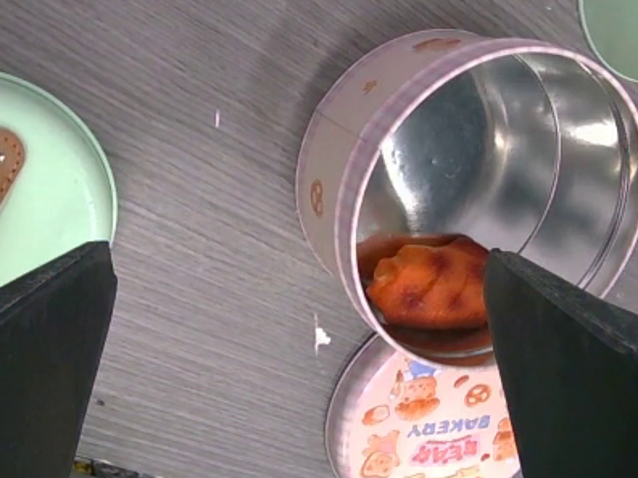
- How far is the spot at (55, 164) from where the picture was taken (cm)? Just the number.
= 22.3
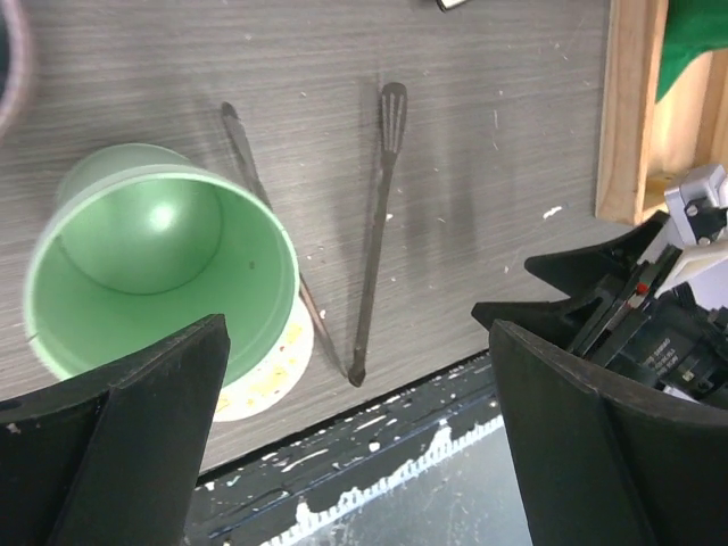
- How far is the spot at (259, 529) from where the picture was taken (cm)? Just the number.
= 44.3
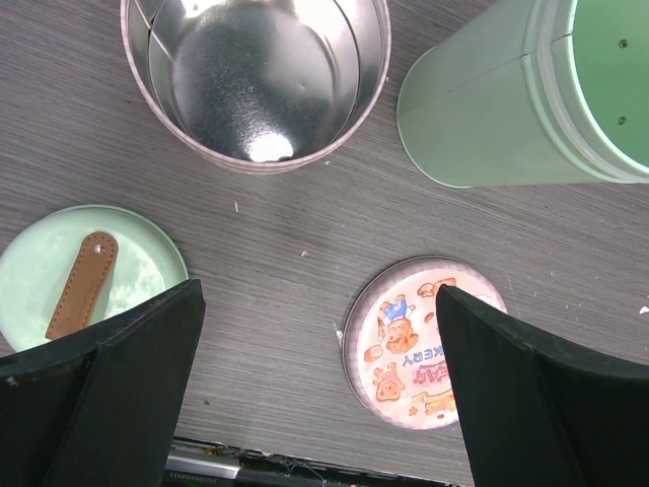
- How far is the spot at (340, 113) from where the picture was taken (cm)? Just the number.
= 27.7
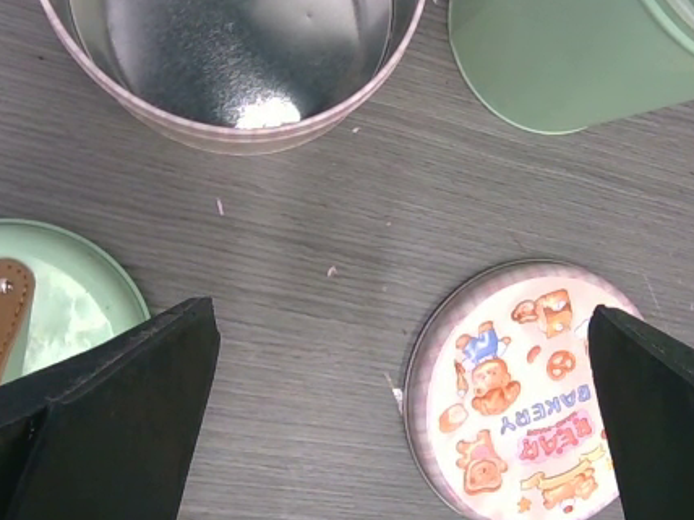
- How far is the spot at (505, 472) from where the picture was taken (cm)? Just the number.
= 29.8
